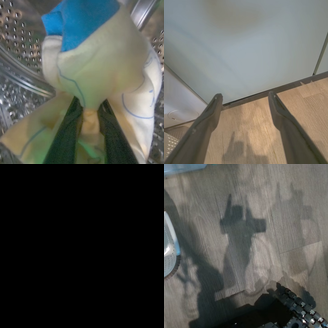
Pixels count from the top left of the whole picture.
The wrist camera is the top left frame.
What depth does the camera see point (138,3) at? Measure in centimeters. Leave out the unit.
21.9

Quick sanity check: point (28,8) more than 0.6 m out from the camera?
no

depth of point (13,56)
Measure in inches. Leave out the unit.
10.9

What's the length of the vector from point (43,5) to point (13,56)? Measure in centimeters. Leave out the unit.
12.0

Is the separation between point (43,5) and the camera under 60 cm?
yes

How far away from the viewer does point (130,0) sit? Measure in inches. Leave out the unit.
8.4

